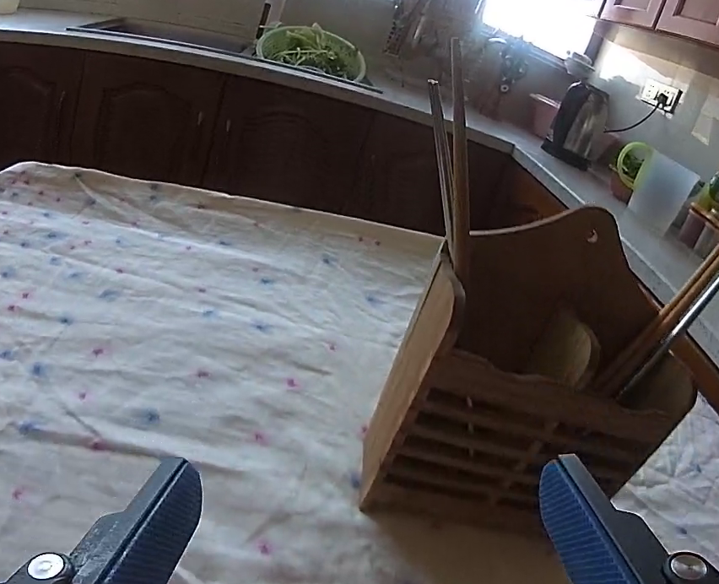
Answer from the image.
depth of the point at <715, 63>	1.044 m.
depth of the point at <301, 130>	1.173 m.
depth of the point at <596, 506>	0.087 m.
